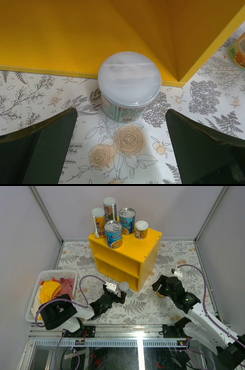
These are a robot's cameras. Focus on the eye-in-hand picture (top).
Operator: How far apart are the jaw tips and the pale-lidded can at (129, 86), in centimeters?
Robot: 2.8
